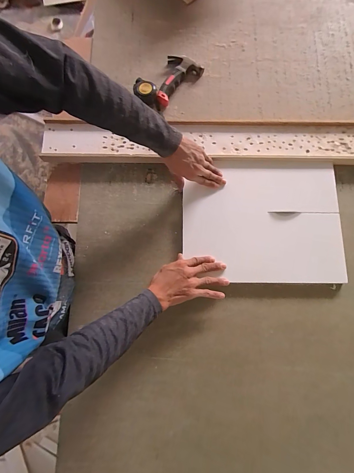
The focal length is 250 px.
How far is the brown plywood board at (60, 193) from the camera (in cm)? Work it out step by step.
Opposite edges: (65, 163), (60, 223)
Physical span ≈ 15.9 cm
Span in the image = √((65 − 60)² + (223 − 163)²) = 60 px
Distance = focal length × physical span ÷ span in the image = 250 × 15.9 ÷ 60 = 66.2 cm
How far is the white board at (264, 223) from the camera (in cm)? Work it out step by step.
Opposite edges: (182, 223), (340, 223)
Physical span ≈ 39.2 cm
Span in the image = 340 − 182 = 158 px
Distance = focal length × physical span ÷ span in the image = 250 × 39.2 ÷ 158 = 62.0 cm
